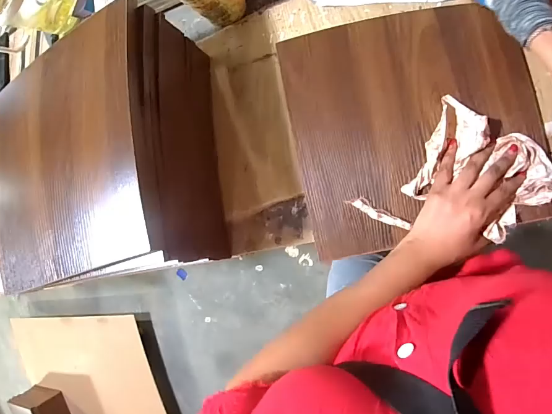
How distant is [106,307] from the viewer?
1870mm

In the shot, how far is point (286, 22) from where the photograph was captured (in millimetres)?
537

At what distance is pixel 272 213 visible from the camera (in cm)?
53.6

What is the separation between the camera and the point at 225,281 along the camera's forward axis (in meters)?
1.57

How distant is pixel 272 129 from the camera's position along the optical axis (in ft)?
1.76

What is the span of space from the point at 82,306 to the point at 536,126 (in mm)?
2285

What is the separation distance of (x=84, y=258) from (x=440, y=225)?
419 millimetres

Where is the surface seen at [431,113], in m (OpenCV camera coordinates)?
(0.196, -0.125, 0.454)

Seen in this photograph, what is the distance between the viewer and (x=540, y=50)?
30.7cm

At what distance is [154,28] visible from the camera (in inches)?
16.88

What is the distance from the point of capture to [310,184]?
509mm

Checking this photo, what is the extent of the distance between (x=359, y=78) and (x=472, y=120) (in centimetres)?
16.1

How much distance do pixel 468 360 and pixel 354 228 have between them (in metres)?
0.31

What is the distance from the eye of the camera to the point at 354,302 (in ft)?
1.27

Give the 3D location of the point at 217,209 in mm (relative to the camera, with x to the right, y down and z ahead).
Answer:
(-84, 3, 539)

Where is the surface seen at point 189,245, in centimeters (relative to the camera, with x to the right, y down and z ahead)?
(-10.6, 4.4, 45.0)

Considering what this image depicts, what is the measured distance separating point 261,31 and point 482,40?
1.067ft

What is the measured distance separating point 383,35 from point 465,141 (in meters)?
0.18
